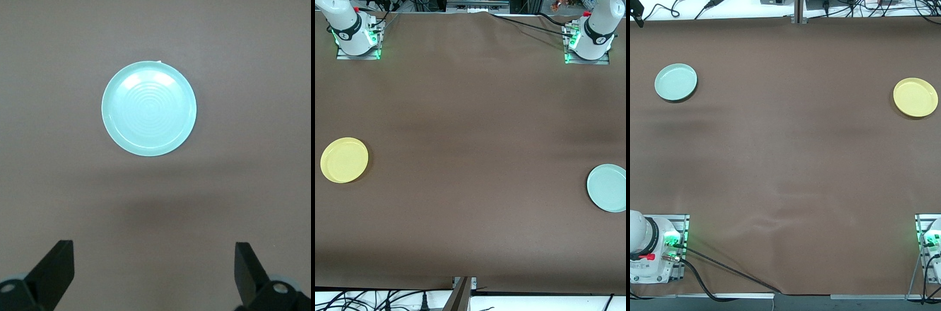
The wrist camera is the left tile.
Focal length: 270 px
> Tell me how much farther the gripper must advance to line up with the green plate @ column 148, row 108. [inches] Leave out the unit.
15.2
> Is the green plate @ column 148, row 108 positioned to the left or right of the gripper in this frame?
left
> Point the gripper at the green plate @ column 148, row 108: going by the camera picture, up or down?
up
